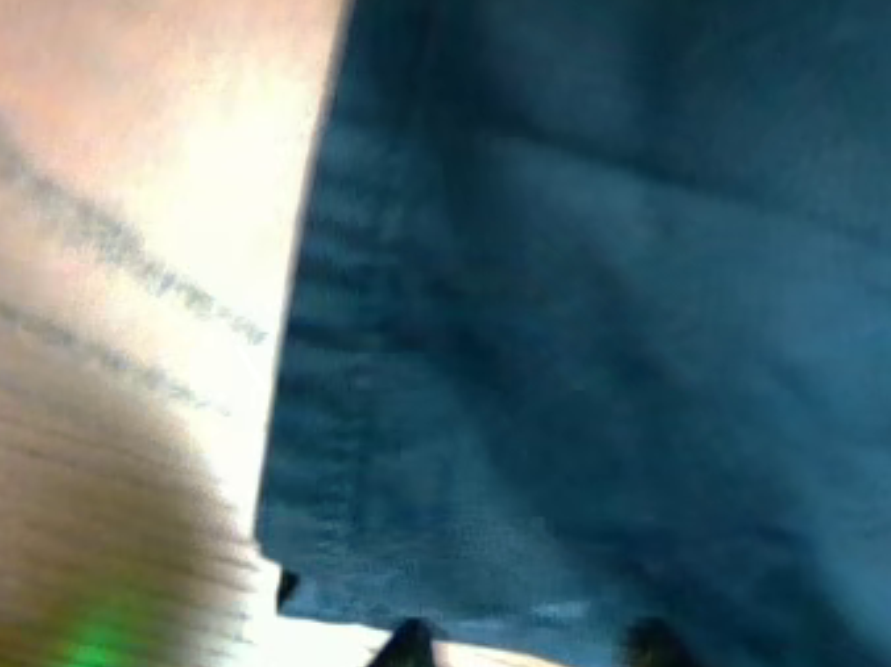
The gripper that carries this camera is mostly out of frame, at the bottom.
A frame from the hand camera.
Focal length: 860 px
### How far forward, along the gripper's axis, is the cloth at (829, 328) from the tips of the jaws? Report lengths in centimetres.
6.8 centimetres.

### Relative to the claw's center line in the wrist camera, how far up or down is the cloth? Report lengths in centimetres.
Up by 1.1 centimetres.

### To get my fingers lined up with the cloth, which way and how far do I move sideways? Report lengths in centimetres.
Right by 5.3 centimetres.

